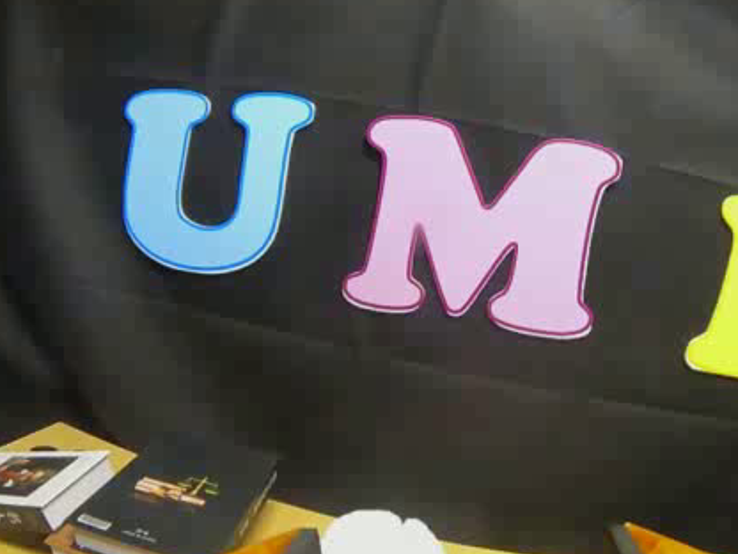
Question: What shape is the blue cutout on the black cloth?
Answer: It is shaped like a capital letter U with rounded ends.

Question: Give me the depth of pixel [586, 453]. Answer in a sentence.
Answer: From the viewpoint of this photo, pixel [586, 453] is 76.4 cm away.

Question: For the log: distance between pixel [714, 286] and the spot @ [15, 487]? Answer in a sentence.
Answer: Going straight from pixel [714, 286] to the spot @ [15, 487] covers 95.0 cm.

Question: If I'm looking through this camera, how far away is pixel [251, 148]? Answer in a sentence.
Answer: The depth at pixel [251, 148] is 80.7 cm.

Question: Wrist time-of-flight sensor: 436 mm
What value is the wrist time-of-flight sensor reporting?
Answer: 436 mm

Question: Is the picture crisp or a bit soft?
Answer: A bit soft and grainy

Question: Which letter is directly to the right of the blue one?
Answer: The pink letter M is directly to the right of the blue letter.

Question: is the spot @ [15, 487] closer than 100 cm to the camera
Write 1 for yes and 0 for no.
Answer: 1

